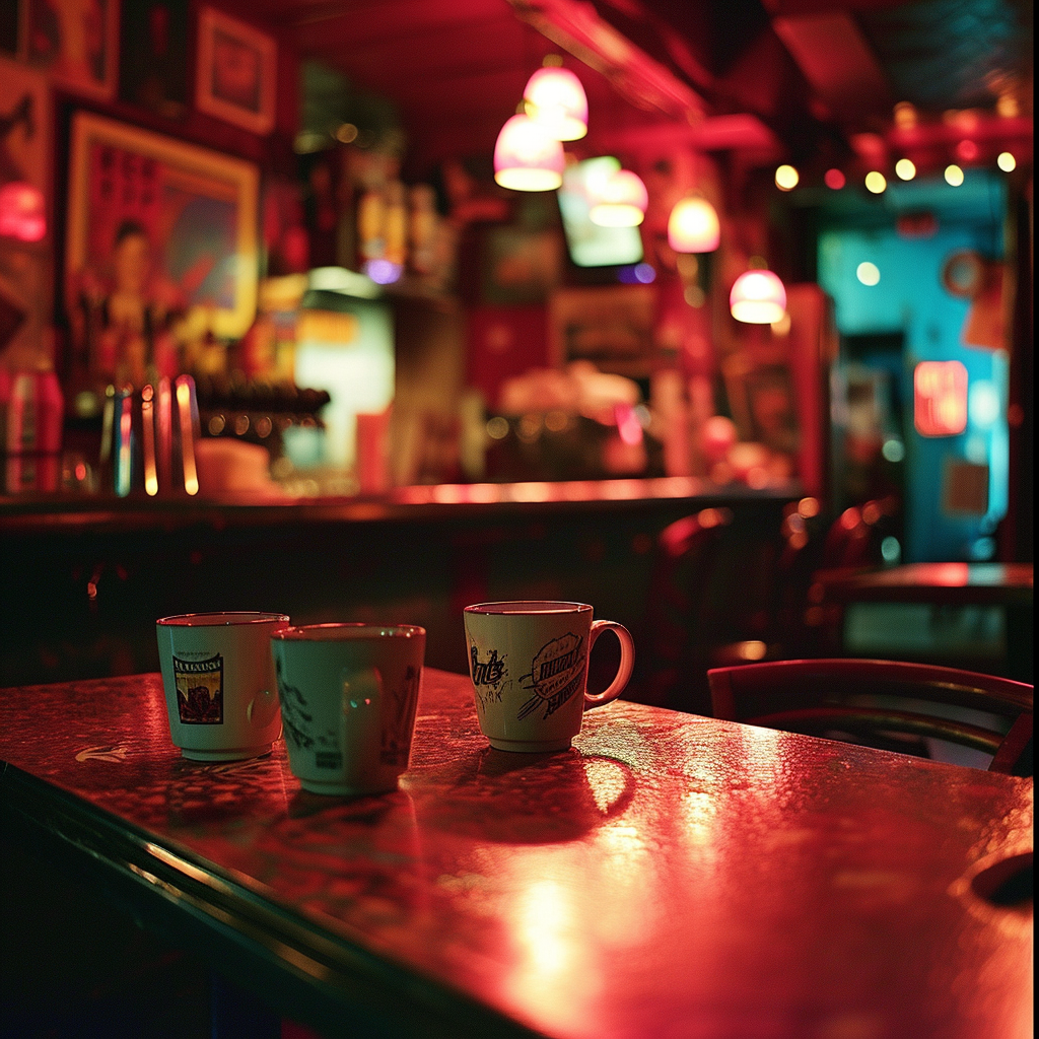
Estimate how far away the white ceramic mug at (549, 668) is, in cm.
83.6
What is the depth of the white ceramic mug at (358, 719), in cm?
70.5
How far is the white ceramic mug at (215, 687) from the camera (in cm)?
80.5
